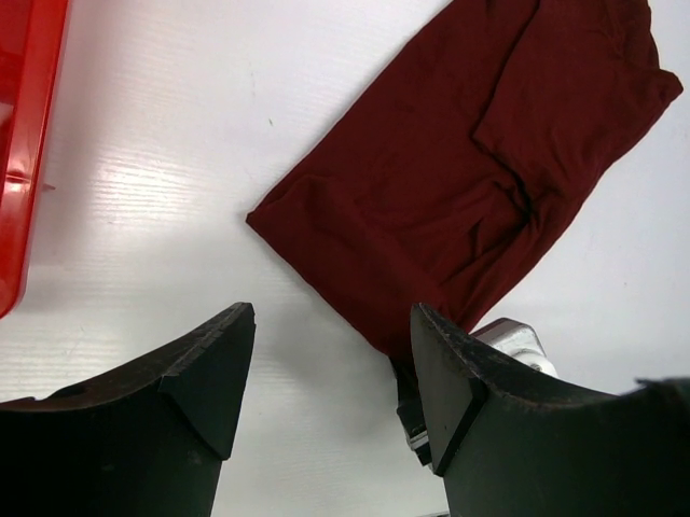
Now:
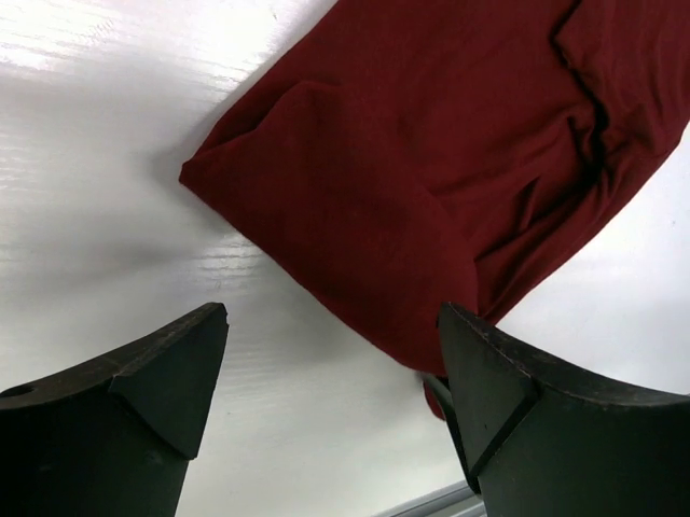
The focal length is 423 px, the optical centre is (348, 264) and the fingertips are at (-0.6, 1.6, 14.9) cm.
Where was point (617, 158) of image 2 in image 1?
[538, 205]
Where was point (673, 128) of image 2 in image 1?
[577, 182]
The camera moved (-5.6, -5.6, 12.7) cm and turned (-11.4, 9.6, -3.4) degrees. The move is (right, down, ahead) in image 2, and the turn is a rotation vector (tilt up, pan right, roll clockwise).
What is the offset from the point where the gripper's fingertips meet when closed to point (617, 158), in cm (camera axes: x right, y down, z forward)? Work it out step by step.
Same point in image 1: (538, 205)
Lens distortion: small
With the camera's turn undone = (538, 205) rotated by (11.4, -9.6, 3.4) degrees = (470, 131)
Disparity in x = 470 − 617 = -147 px
Pixels from centre = 470 − 348 = 122 px
Depth = (focal length × move right − pixels from centre × move ahead) / disparity = (423 × (-5.6) − 122 × 12.7) / (-147) = (-2368.8 − 1549.4) / (-147) = -3918.2 / (-147) = 26.7 cm
Right of the camera ≈ 17.2 cm
Down from the camera ≈ -6.8 cm
Offset = (right, down, depth) − fingertips = (17.2, -6.8, 26.7) − (-0.6, 1.6, 14.9) = (17.8, -8.4, 11.8) cm
Between the fingers? no
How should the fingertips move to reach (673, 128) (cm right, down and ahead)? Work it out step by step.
Same point in image 1: (577, 182)
Lens distortion: small
With the camera's turn undone = (577, 182) rotated by (11.4, -9.6, 3.4) degrees = (508, 111)
Disparity in x = 508 − 673 = -165 px
Pixels from centre = 508 − 348 = 160 px
Depth = (focal length × move right − pixels from centre × move ahead) / disparity = (423 × (-5.6) − 160 × 12.7) / (-165) = (-2368.8 − 2032) / (-165) = -4400.8 / (-165) = 26.7 cm
Right of the camera ≈ 20.8 cm
Down from the camera ≈ -8.7 cm
Offset = (right, down, depth) − fingertips = (20.8, -8.7, 26.7) − (-0.6, 1.6, 14.9) = (21.4, -10.3, 11.8) cm
Between the fingers? no
